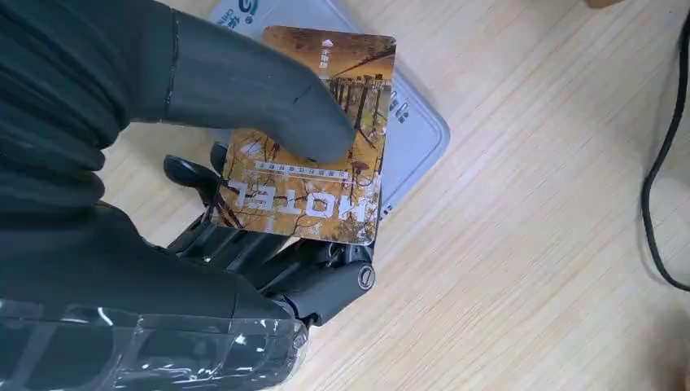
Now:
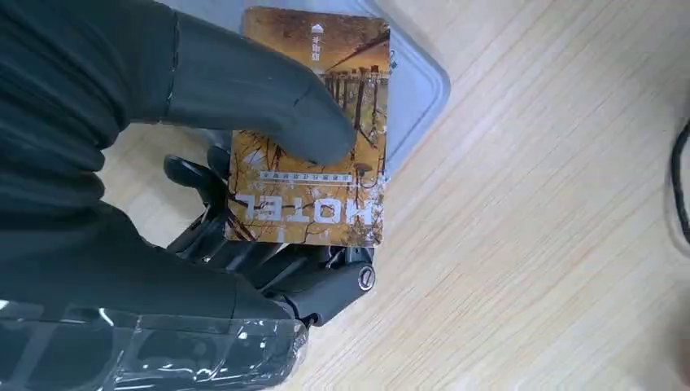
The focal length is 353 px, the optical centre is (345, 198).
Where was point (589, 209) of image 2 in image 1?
[574, 236]
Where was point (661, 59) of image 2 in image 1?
[630, 112]
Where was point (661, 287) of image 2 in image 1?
[637, 309]
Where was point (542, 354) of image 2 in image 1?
[533, 369]
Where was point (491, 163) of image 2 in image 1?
[491, 191]
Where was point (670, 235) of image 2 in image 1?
[642, 263]
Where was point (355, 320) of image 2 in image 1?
[368, 327]
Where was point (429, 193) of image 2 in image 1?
[438, 214]
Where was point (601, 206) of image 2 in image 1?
[584, 233]
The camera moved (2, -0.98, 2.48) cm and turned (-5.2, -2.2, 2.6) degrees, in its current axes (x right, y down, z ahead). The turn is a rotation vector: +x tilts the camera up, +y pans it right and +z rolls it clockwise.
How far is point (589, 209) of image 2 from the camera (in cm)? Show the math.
In image 1: (574, 236)
Lens distortion: small
Corrected for the turn = (574, 236) rotated by (5.2, 2.2, -2.6) degrees = (593, 193)
Parallax in y = 193 − 209 = -16 px
Pixels from centre = 193 − 198 = -5 px
Depth = (focal length × move down − pixels from centre × move ahead) / parallax = (353 × (-0.98) − (-5) × 2.48) / (-16) = (-345.94 − (-12.4)) / (-16) = -333.54 / (-16) = 20.8 cm
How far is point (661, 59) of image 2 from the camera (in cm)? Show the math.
In image 1: (630, 112)
Lens distortion: small
Corrected for the turn = (630, 112) rotated by (5.2, 2.2, -2.6) degrees = (657, 60)
Parallax in x = 657 − 661 = -4 px, too small to triangulate
Estimated depth ≈ 18.3 cm
